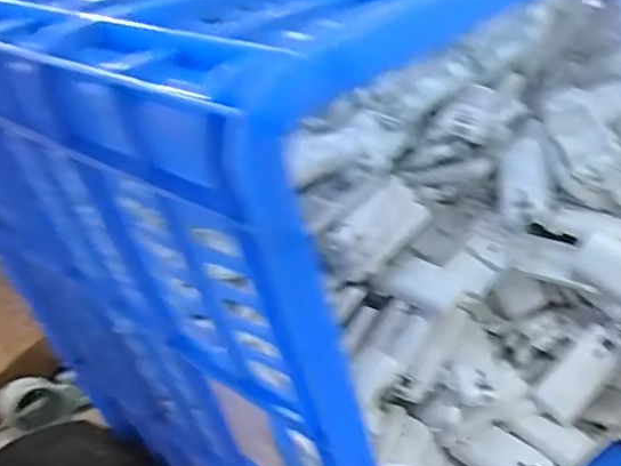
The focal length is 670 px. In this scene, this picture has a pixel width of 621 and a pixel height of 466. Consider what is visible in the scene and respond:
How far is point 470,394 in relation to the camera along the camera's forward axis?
54.6 cm

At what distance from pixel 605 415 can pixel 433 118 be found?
0.32 m

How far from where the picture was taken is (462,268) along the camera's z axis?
1.886ft

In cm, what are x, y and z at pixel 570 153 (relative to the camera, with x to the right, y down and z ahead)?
(24.3, -7.4, 60.0)

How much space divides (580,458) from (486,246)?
0.21 meters

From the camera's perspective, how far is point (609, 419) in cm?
56.0

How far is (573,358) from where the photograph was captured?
0.56 m

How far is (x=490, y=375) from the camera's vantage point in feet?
1.88

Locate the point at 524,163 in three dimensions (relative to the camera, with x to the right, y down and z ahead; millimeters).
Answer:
(201, -64, 606)

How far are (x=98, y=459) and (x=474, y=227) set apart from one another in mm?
390

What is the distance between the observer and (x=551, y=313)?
59.5 cm

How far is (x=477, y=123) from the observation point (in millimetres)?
611

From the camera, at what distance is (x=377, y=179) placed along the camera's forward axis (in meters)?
0.57

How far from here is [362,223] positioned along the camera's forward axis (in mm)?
567

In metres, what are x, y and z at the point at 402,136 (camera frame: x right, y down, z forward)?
(0.090, -0.086, 0.626)
